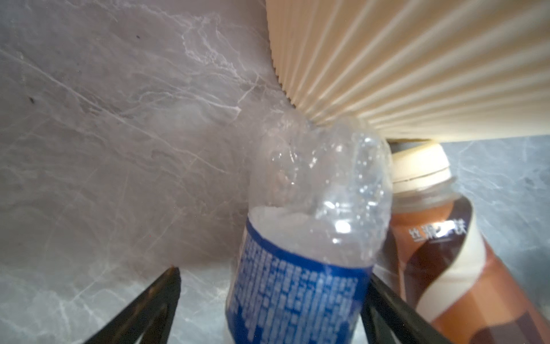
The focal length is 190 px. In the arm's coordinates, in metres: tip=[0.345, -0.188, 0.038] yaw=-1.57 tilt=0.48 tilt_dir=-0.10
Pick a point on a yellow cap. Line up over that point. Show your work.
Yellow cap: at (421, 164)
Where the gripper would land: (266, 280)
Offset right in the image ≈ 0.073 m
Offset up in the image ≈ 0.053 m
Image right, in the arm's axes = (cos(yaw), sin(yaw)) = (cos(-1.57), sin(-1.57)) = (0.001, -1.000)
Image up, in the arm's axes = (-sin(yaw), cos(yaw)) = (1.000, 0.001)
Move = offset right × image right + offset up × image up = 0.073 × (0.001, -1.000) + 0.053 × (1.000, 0.001) = (0.053, -0.073) m
New position = tip + move = (0.345, -0.188) + (0.053, -0.073) = (0.398, -0.261) m
Length of the move = √(0.053² + (-0.073)²) = 0.090 m
Already lined up (within 0.02 m)? 0.090 ≥ 0.02, so no
